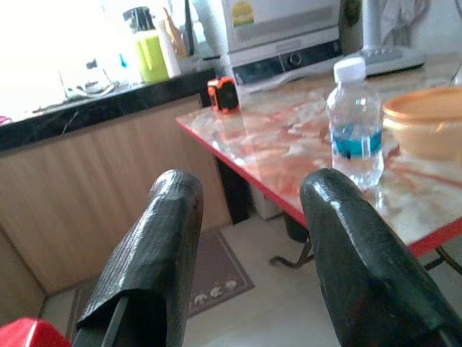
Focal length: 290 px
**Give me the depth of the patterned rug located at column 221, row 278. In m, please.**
1.203 meters.

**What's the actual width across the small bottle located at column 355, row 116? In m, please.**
0.051 meters.

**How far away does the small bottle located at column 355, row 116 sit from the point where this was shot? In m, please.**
0.291 meters.

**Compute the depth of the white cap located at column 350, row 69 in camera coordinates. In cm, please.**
28.1 centimeters.

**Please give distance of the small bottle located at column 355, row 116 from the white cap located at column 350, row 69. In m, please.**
0.045 meters.

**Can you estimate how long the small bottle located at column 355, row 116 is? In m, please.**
0.137 meters.

